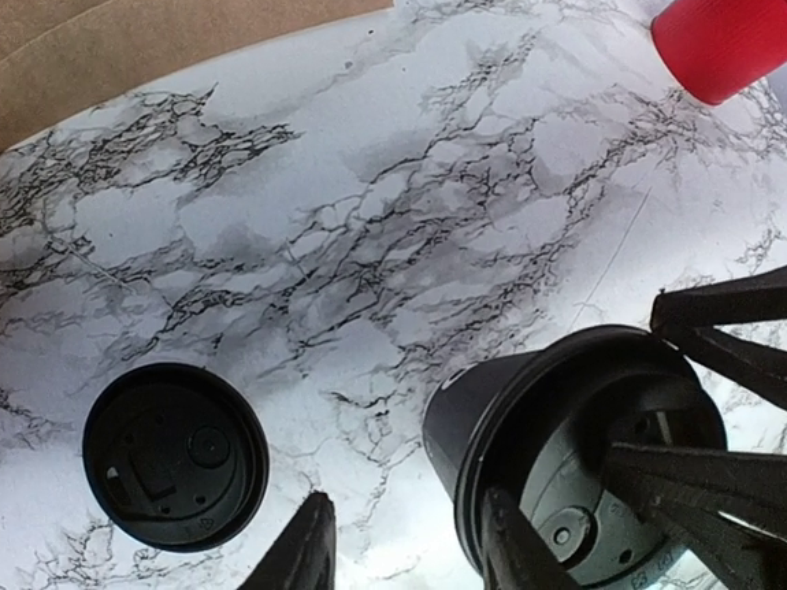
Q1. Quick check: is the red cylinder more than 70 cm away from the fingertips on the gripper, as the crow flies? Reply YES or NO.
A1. NO.

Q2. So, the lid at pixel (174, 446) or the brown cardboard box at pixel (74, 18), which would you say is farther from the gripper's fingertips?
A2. The brown cardboard box.

